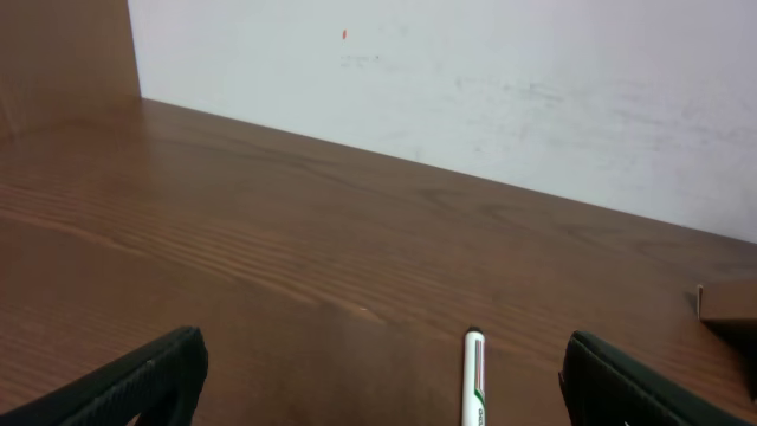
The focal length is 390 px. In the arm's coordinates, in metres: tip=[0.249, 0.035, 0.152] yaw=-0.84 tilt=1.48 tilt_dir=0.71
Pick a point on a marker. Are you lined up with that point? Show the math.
Marker: pixel (474, 341)
Spot straight below the gripper: below the image
Error right in the image ≈ 0.101 m
Error up in the image ≈ 0.144 m
Image right, in the arm's axes = (cos(yaw), sin(yaw)) = (cos(-0.84), sin(-0.84)) = (0.667, -0.745)
Image up, in the arm's axes = (-sin(yaw), cos(yaw)) = (0.745, 0.667)
Move = error right · image right + error up · image up = 0.101 · (0.667, -0.745) + 0.144 · (0.745, 0.667) = (0.175, 0.021) m
Target = tip + move = (0.249, 0.035) + (0.175, 0.021) = (0.424, 0.056) m
Length of the move = √(0.175² + 0.021²) = 0.176 m
Lined up (within 0.02 m)? 0.176 ≥ 0.02, so no
